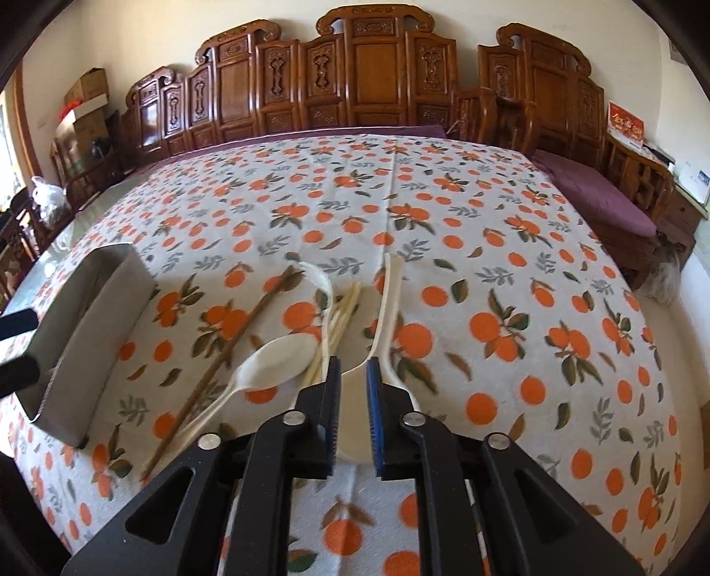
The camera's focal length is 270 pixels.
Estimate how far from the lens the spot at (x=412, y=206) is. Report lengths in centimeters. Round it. I'd estimate 30 centimeters.
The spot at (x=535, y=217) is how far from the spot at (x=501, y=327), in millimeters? approx 203 millimeters
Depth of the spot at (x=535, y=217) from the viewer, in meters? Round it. The depth is 0.28 meters.
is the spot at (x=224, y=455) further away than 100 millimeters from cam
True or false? false
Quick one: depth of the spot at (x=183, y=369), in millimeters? Maybe 172 millimeters.
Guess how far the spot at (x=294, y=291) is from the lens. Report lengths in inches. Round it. 9 inches from the camera.
